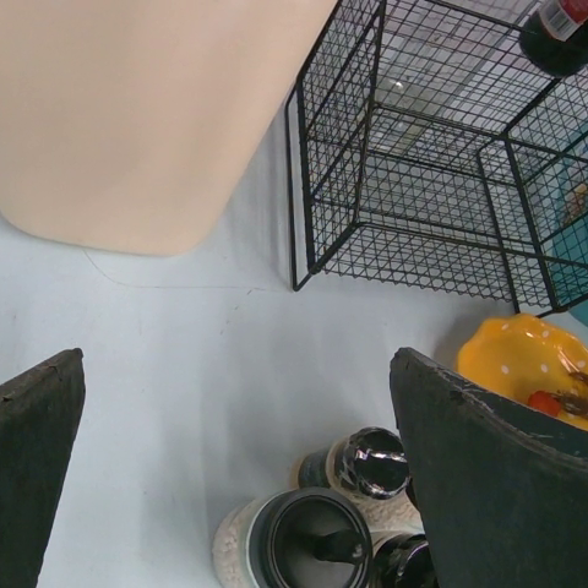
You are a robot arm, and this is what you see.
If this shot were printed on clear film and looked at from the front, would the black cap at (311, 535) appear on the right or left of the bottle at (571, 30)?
left
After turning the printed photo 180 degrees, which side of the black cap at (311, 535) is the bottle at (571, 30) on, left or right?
left
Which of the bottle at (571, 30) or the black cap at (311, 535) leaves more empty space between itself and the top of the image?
the black cap
